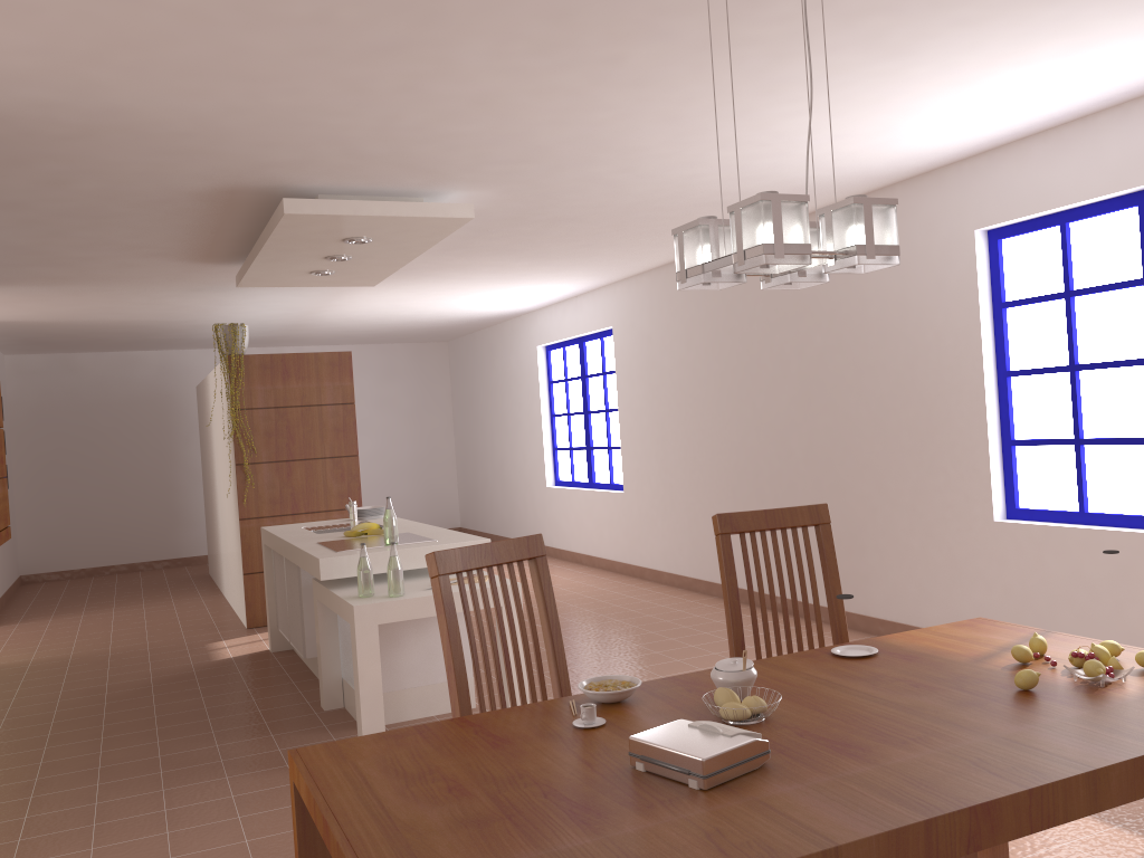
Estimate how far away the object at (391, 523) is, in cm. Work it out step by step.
Edges: (387, 496), (392, 545)
True size ≈ 23.8 cm
Size in pixels = √((392 − 387)² + (545 − 496)²) = 49 px
Focal length ≈ 990 px
Distance from the camera = focal length × true size ÷ size in pixels = 990 × 23.8 ÷ 49 = 480.9 cm
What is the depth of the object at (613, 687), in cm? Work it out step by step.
Edges: (578, 686), (641, 682)
True size ≈ 13.4 cm
Size in pixels = √((641 − 578)² + (686 − 682)²) = 63 px
Distance from the camera = focal length × true size ÷ size in pixels = 990 × 13.4 ÷ 63 = 210.6 cm
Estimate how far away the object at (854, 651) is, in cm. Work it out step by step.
Edges: (830, 651), (878, 651)
True size ≈ 11.3 cm
Size in pixels = 878 − 830 = 48 px
Distance from the camera = focal length × true size ÷ size in pixels = 990 × 11.3 ÷ 48 = 233.1 cm
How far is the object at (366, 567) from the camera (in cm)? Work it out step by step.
Edges: (363, 542), (366, 597)
True size ≈ 23.7 cm
Size in pixels = √((366 − 363)² + (597 − 542)²) = 55 px
Distance from the camera = focal length × true size ÷ size in pixels = 990 × 23.7 ÷ 55 = 426.6 cm
